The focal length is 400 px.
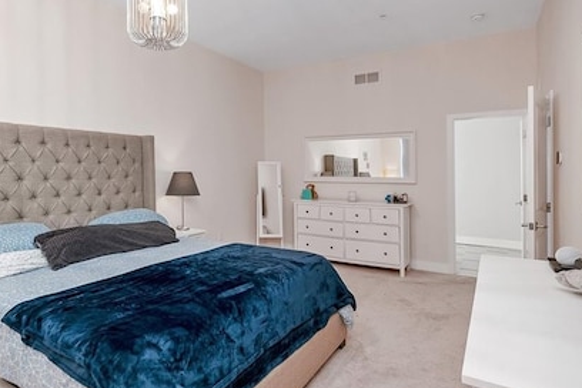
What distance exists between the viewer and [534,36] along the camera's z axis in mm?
4517

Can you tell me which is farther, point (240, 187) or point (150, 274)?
point (240, 187)

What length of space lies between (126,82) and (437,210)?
12.4 ft

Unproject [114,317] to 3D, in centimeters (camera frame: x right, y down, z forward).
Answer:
(-69, 48, 148)

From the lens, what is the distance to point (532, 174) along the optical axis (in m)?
2.83

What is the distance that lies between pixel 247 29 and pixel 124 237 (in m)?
2.56

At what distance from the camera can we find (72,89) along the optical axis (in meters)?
2.95

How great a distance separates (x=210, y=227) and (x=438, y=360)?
2.72 meters

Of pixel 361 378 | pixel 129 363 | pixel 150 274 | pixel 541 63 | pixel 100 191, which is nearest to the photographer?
pixel 129 363

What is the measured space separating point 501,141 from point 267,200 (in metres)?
3.88

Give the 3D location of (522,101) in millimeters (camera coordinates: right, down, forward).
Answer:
(2391, -998, 4636)

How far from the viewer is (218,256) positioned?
8.38 ft

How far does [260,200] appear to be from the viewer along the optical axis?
18.2ft

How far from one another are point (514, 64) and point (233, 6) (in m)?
3.10

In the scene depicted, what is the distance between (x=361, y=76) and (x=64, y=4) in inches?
142

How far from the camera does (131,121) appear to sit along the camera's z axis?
3.55 m

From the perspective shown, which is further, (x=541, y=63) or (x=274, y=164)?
(x=274, y=164)

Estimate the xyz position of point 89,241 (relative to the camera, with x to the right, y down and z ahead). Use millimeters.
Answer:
(-1298, 307, 2401)

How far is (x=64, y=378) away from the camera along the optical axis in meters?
1.35

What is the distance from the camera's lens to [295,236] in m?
5.50

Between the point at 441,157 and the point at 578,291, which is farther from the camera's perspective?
the point at 441,157

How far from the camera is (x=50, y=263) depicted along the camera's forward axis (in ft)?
7.01

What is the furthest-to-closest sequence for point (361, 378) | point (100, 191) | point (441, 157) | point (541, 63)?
1. point (441, 157)
2. point (541, 63)
3. point (100, 191)
4. point (361, 378)
